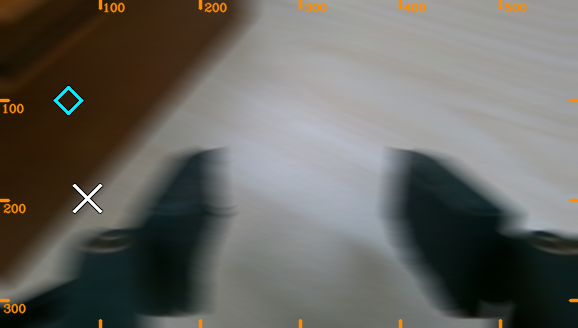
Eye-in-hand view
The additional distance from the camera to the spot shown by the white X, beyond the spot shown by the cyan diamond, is 24 millimeters.
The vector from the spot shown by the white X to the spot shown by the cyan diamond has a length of 40 millimeters.
